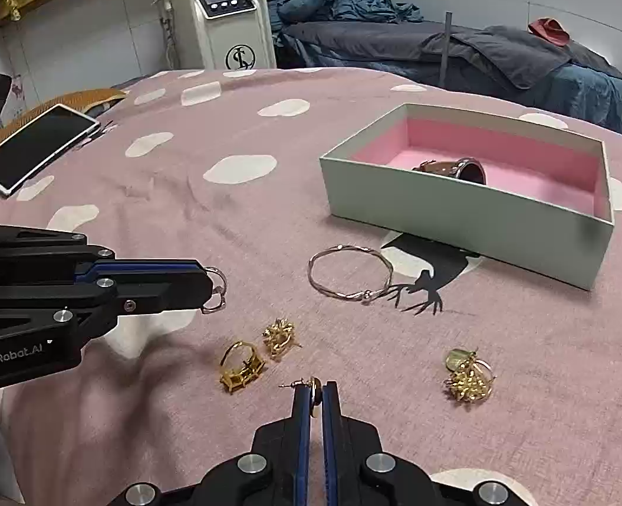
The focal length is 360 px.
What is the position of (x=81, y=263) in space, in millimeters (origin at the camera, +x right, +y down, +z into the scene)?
(-104, 2, 141)

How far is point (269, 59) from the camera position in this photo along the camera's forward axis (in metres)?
1.454

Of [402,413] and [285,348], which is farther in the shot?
[285,348]

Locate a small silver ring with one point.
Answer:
(216, 289)

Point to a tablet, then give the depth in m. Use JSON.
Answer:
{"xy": [38, 147], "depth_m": 0.515}

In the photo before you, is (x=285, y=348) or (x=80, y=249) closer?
(x=80, y=249)

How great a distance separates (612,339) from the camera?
5.48 inches

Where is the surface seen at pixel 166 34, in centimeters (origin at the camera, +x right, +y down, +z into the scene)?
(-63.8, -99.9, 131.6)

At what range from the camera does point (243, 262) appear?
236mm

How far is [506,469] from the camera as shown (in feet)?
0.346

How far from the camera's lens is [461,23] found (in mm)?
1481

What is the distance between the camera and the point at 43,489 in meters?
0.119

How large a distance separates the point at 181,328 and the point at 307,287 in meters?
0.078

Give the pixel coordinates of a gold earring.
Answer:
[315,387]

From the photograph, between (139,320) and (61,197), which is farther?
(61,197)

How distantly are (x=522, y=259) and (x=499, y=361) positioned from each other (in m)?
0.077

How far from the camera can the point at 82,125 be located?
1.899ft

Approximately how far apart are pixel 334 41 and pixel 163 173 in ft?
4.382

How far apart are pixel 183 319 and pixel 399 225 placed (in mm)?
153

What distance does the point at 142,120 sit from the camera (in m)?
0.555
